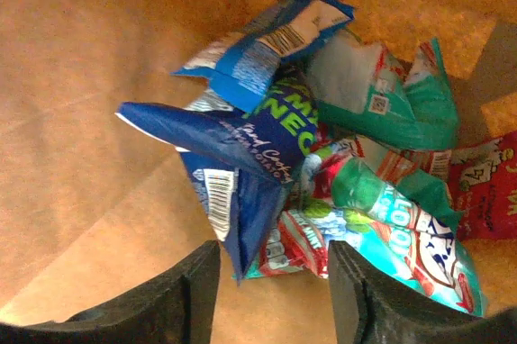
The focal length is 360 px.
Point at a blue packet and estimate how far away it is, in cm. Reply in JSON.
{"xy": [243, 158], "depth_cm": 16.0}
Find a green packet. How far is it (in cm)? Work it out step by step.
Location: (397, 106)
Opposite edges: (378, 140), (387, 49)
Apparent size = sqrt((387 - 378)**2 + (140 - 49)**2) = 91 px
True size ~ 6.5 cm
Distance = focal length * true size / apparent size = 360 * 6.5 / 91 = 25.7 cm
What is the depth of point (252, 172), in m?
0.17
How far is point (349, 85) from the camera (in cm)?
25.3
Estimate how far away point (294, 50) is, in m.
0.20
